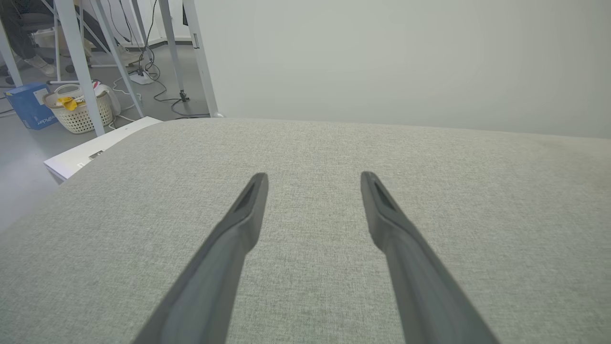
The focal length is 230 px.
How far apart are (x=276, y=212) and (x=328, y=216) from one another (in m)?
0.047

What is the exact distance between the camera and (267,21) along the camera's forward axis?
490mm

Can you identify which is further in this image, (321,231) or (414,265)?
(321,231)

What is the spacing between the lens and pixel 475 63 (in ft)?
1.563

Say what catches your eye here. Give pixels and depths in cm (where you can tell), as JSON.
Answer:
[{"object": "plain pale wall", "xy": [405, 58], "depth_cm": 49.1}, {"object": "white lattice basket", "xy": [78, 112], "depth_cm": 92.5}, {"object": "blue box", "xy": [31, 105]}]

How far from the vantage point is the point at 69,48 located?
2.244ft

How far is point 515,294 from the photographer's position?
153 mm

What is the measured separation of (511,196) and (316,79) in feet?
1.426

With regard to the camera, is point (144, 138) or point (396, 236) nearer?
point (396, 236)

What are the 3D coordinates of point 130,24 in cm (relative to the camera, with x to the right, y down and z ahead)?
(-139.5, -111.8, 179.1)

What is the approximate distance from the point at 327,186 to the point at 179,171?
0.546 ft

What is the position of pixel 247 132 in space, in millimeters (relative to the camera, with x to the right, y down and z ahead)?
(-84, -46, 337)

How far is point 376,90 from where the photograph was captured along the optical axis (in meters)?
0.539

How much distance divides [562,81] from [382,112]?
38.0 cm

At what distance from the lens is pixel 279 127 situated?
356mm

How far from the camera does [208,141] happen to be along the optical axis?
317mm

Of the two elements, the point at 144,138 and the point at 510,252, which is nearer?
the point at 510,252

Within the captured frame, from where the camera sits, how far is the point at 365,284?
0.160m
